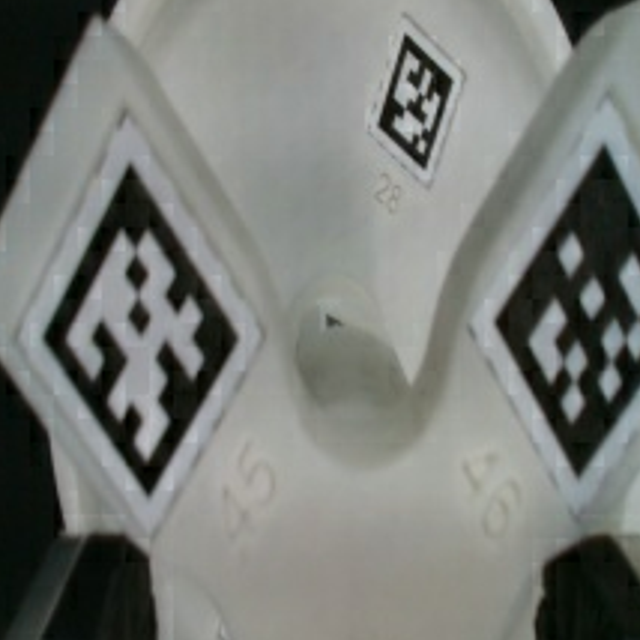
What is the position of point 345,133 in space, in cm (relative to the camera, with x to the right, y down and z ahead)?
(0.9, -3.8, 17.0)

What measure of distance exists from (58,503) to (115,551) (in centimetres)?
13.7

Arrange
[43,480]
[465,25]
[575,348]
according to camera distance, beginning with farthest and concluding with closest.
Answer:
[43,480] → [465,25] → [575,348]

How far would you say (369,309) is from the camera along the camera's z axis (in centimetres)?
17.1

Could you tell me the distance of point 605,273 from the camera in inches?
2.43

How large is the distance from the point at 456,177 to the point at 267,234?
0.228ft

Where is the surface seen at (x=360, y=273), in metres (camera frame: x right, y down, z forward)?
(0.015, -0.010, 0.176)

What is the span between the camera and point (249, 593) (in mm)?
72

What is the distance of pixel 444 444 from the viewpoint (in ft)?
0.224

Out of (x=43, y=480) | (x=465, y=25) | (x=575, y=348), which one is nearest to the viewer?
(x=575, y=348)

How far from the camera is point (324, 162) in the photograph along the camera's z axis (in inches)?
6.73

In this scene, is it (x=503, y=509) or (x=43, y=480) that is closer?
(x=503, y=509)

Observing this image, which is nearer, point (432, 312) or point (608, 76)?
point (608, 76)

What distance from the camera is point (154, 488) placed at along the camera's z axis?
0.062 m

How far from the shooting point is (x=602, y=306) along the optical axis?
0.062m

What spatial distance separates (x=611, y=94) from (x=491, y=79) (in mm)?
112

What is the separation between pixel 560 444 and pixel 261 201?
0.127 m

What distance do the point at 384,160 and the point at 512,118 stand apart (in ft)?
0.152

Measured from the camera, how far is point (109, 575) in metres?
0.070

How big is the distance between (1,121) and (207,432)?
0.507 ft

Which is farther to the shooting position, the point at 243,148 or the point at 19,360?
the point at 243,148

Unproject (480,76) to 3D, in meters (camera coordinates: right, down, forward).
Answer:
(0.056, -0.048, 0.166)

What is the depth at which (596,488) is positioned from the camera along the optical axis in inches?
2.54
